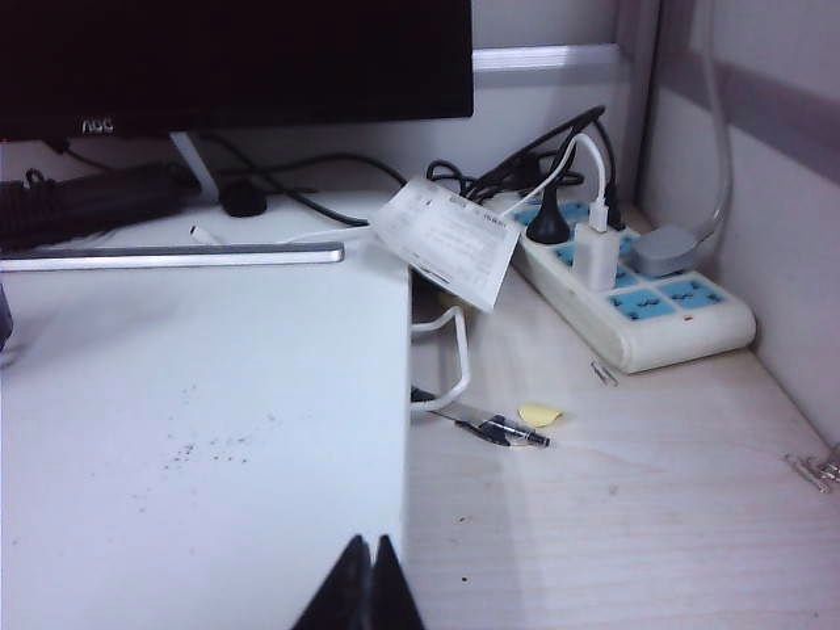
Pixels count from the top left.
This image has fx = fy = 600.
Vertically, in the tool's frame, how far is it from the tool tip's line to the monitor in centimetres?
Answer: 1.1 cm up.
am I lined up on the paper tag to within 5 cm
Answer: No.
In gripper-forward terms, how far away is the paper tag from the tips in centimetres?
Answer: Around 34.3 cm.
Please estimate how far the monitor lies ahead of the gripper tips along its pointing axis. Report lengths in centimetres.
Answer: Around 37.5 cm.
